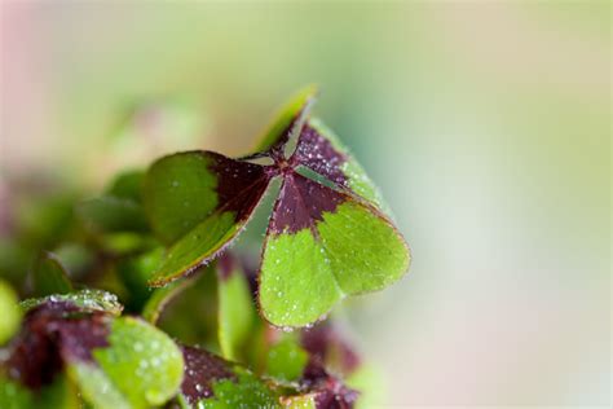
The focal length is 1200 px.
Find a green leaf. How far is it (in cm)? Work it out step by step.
Position in the image: (323, 253)
Edge pixels: (260, 293), (384, 216)
Span in the image = sqrt((384 - 260)^2 + (293 - 216)^2) = 146 px
Real span: about 1.8 cm
Depth = focal length * real span / span in the image = 1200 * 1.8 / 146 = 14.8 cm
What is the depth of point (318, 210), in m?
0.15
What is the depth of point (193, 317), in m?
0.17
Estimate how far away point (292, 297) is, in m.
0.15
